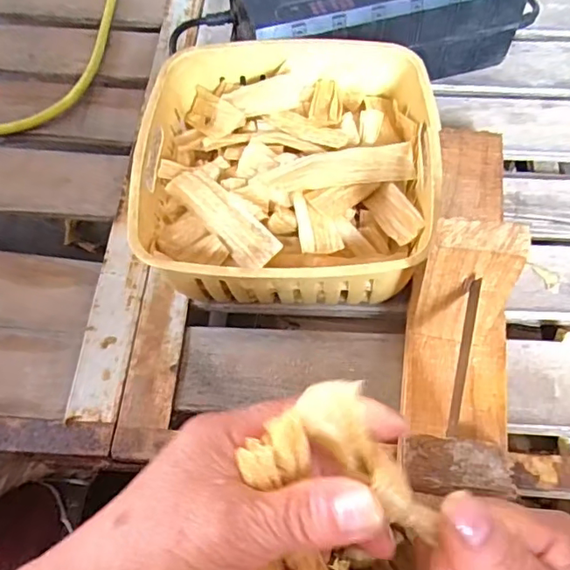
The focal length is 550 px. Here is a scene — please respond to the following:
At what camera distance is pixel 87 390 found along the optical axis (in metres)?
0.357

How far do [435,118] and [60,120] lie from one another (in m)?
0.301

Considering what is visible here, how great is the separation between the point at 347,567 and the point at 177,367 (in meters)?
0.211

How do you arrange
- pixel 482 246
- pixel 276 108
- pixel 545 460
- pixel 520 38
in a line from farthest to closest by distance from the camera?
pixel 520 38, pixel 276 108, pixel 545 460, pixel 482 246

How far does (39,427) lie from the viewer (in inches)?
13.60

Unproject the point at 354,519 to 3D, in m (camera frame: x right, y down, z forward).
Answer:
(0.023, 0.078, 0.183)

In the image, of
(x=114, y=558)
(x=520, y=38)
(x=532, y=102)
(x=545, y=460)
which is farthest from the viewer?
(x=520, y=38)

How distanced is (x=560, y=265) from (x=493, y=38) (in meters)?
0.194

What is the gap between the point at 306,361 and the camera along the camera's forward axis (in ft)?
1.193

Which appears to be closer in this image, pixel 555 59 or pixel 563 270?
pixel 563 270

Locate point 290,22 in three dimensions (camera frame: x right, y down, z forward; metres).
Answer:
(0.004, -0.186, 0.389)

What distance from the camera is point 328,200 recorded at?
336 millimetres

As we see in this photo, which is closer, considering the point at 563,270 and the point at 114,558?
the point at 114,558

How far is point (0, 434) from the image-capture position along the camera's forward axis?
343 millimetres

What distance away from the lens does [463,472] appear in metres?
0.293

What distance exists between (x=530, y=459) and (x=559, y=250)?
0.503 ft

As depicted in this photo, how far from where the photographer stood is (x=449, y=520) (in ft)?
0.645

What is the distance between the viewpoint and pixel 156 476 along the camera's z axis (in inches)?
8.23

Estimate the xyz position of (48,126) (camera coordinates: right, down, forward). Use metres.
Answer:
(-0.194, -0.130, 0.452)

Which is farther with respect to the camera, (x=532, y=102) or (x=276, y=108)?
(x=532, y=102)

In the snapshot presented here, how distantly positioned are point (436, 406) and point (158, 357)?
0.181 m

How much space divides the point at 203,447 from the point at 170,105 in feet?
0.845

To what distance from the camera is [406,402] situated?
32.4 cm
